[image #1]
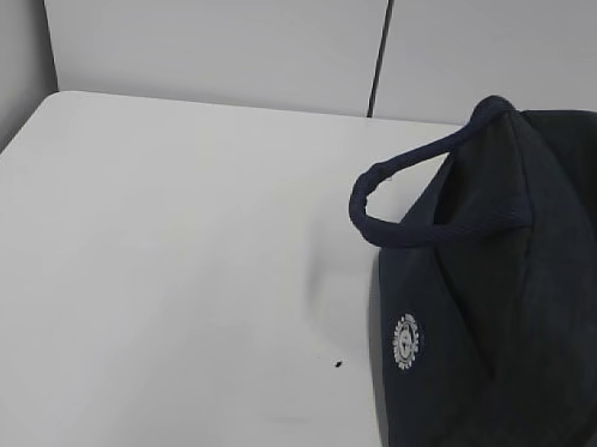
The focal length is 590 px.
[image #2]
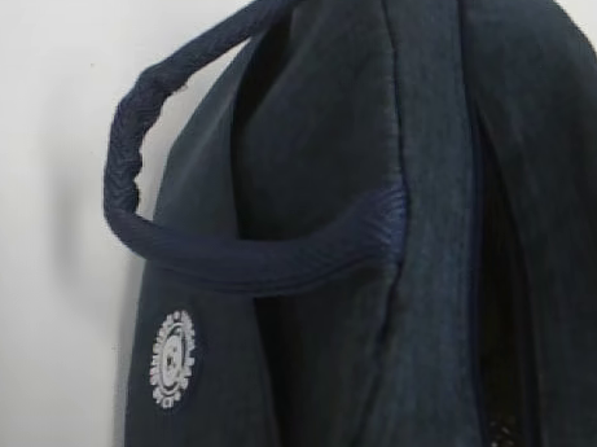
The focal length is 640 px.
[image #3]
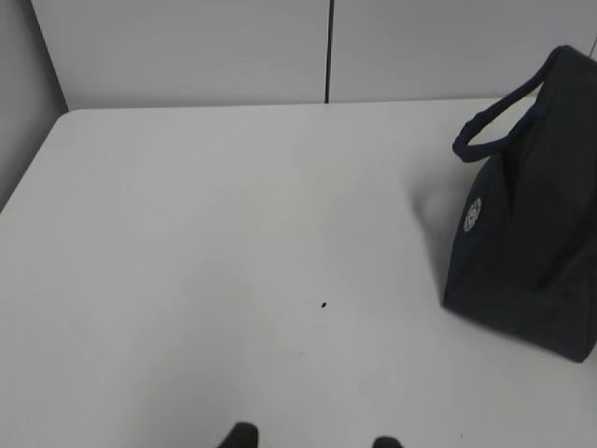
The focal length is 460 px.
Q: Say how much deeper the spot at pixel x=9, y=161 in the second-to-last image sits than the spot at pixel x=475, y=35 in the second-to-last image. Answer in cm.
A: From the camera, the spot at pixel x=9, y=161 in the second-to-last image is more distant than the spot at pixel x=475, y=35 in the second-to-last image by 15.3cm.
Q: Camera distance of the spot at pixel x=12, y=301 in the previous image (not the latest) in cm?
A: The spot at pixel x=12, y=301 in the previous image (not the latest) has a depth from the camera of 31.3cm.
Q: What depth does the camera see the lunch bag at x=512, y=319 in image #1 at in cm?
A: The lunch bag at x=512, y=319 in image #1 is at a depth of 31.6cm.
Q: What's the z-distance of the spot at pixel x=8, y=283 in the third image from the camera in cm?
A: The camera's distance to the spot at pixel x=8, y=283 in the third image comes out to 50.5cm.
